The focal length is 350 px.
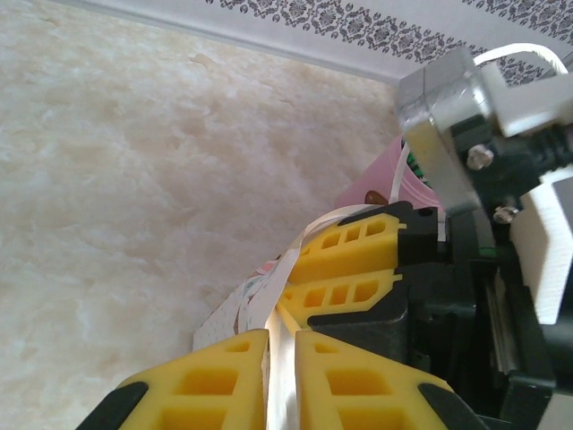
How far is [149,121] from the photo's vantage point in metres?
0.479

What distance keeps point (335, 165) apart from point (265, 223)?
17.1cm

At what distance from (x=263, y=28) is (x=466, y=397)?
66.9 cm

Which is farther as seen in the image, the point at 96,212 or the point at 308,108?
the point at 308,108

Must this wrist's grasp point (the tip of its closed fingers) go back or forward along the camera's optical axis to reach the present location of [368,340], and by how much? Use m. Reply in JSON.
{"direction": "forward", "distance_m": 0.028}

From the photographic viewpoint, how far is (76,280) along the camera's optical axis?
35.9 cm

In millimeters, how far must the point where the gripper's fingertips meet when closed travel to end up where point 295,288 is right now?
66

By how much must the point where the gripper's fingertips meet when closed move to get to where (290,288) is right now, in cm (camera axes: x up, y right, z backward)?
(0.2, 0.4, -6.9)

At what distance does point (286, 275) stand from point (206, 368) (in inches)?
3.60

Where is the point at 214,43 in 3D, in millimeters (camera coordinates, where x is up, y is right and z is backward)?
(299, -113, -600)

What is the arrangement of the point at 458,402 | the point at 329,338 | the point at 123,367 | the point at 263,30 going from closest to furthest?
the point at 458,402 → the point at 329,338 → the point at 123,367 → the point at 263,30

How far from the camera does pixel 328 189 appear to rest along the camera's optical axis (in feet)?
1.762

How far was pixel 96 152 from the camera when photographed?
0.432 m

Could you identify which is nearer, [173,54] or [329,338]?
[329,338]

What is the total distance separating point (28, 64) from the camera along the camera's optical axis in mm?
454

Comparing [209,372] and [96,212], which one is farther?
[96,212]

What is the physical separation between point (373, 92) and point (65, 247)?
1.963 feet

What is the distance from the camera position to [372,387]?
7.0 cm

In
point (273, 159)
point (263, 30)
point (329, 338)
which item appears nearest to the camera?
point (329, 338)

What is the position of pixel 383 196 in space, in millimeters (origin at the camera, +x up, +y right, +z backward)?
(26, 124, -424)

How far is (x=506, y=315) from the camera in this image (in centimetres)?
11.0

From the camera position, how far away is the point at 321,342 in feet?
0.268

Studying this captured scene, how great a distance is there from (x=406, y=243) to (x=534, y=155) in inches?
2.74

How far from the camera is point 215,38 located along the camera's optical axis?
608mm

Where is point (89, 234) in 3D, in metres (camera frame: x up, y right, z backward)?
(-0.018, -0.210, -0.384)

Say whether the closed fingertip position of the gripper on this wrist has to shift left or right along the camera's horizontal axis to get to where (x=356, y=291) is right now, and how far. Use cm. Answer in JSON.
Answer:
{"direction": "right", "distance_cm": 2.9}

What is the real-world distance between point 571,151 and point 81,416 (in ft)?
1.256
